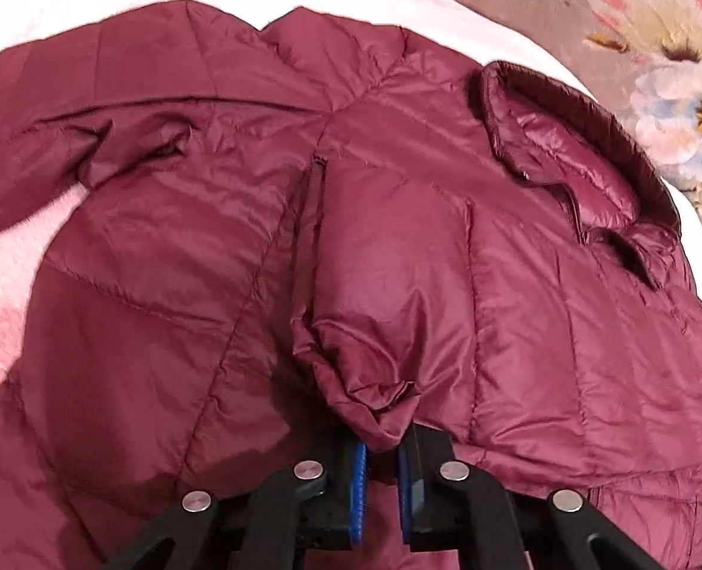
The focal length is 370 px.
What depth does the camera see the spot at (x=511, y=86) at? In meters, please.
Roughly 0.249m from the viewpoint.

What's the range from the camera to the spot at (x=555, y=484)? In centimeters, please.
The camera is 12.0cm from the spot at (x=555, y=484).

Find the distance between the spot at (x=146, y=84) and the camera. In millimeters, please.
135mm.

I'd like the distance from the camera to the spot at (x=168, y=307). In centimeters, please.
10.6cm or so.

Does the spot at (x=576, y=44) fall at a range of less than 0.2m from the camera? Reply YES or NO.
NO.

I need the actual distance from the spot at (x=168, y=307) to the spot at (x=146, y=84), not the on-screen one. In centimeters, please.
That's roughly 11.3cm.

